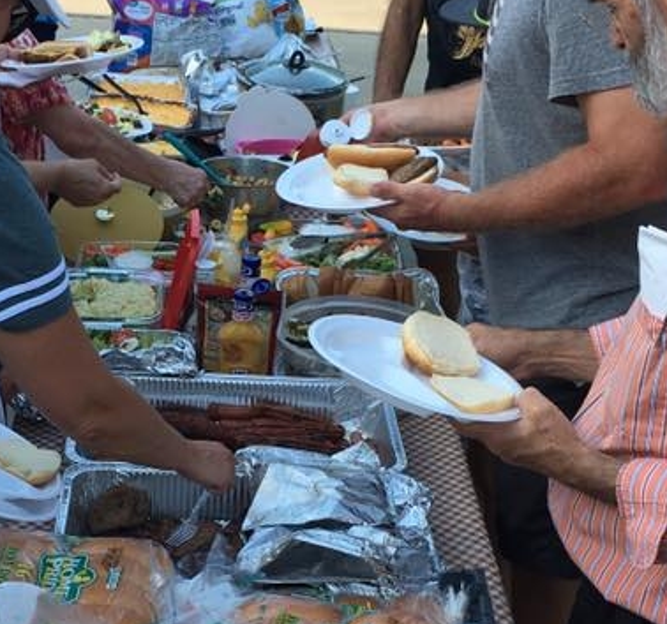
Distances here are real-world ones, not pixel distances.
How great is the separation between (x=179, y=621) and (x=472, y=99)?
6.63ft

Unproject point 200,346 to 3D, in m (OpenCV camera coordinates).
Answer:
(-0.29, 0.08, 2.75)

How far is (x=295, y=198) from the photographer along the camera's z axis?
288cm

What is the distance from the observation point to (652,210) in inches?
100

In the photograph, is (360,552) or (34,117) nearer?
(360,552)

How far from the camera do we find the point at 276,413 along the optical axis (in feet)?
8.16

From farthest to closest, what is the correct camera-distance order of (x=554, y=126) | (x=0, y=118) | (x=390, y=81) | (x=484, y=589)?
(x=390, y=81), (x=0, y=118), (x=554, y=126), (x=484, y=589)

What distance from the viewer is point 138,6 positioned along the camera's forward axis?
481 cm

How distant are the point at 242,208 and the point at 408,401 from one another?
154 cm

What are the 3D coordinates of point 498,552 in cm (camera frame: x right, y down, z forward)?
(36, 53, 286)

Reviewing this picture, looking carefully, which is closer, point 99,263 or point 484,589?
point 484,589

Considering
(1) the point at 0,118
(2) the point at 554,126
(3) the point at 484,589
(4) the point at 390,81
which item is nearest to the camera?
(3) the point at 484,589

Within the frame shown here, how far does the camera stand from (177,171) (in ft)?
11.3

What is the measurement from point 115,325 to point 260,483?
0.69 metres

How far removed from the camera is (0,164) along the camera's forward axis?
1.55m

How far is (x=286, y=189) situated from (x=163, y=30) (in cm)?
211

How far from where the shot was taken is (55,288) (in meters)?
1.64

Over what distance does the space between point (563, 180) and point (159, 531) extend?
0.98 metres

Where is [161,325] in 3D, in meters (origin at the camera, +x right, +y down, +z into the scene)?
(-0.39, 0.03, 2.83)

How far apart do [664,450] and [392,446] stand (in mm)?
678

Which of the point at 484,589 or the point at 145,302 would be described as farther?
the point at 145,302

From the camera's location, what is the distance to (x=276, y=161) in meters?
3.74

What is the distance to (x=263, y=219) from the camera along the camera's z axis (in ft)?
11.7
